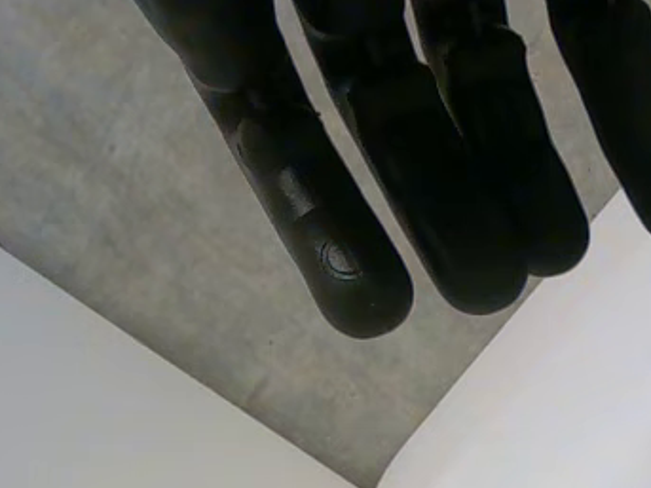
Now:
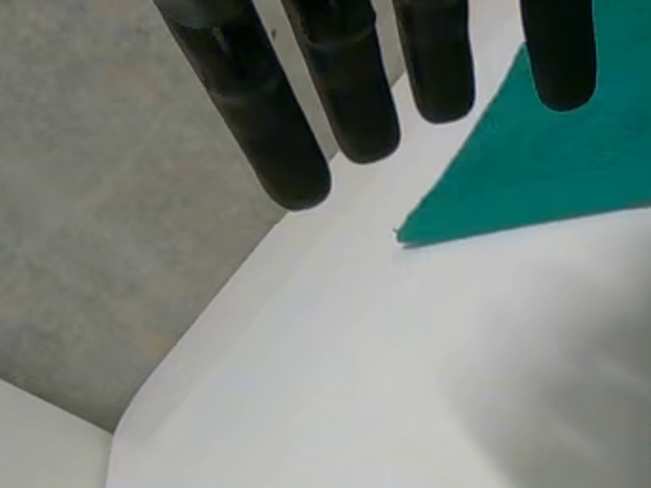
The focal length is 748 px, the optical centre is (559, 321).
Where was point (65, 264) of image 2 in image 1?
[343, 339]
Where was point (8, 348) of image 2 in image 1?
[294, 412]
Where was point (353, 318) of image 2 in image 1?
[622, 408]
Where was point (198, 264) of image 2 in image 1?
[452, 341]
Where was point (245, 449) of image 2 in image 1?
out of view
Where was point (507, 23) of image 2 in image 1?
out of view
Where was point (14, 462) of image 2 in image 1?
out of view
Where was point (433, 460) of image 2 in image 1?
out of view
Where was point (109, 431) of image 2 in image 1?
out of view
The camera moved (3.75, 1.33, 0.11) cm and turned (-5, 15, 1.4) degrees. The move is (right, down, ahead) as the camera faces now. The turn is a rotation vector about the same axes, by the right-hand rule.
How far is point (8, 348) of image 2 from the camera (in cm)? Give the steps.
Same point in image 1: (294, 412)
Lens distortion: too large to triangulate
Depth by eye ≈ 60.1 cm
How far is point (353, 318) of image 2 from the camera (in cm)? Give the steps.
Same point in image 1: (622, 408)
Lens distortion: small
Corrected for the turn = (622, 408) rotated by (5, -15, -1.4) degrees = (426, 343)
Disparity in x = 426 − 353 = 73 px
Pixels from centre = 426 − 559 = -133 px
Depth = (focal length × move right − pixels from centre × move ahead) / disparity = (748 × 3.75 − (-133) × 0.11) / 73 = (2805 − (-14.63)) / 73 = 2819.63 / 73 = 38.6 cm
